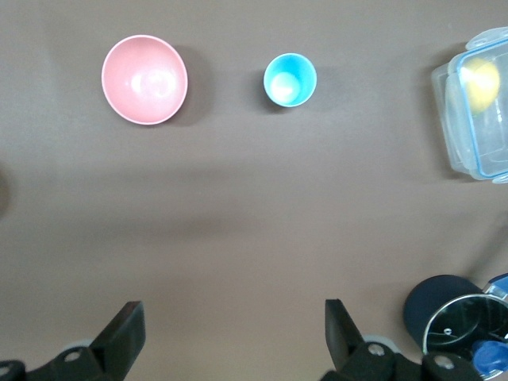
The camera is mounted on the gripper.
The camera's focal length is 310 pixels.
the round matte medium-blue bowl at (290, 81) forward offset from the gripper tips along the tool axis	0.378 m.
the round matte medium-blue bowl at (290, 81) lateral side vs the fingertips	Right.
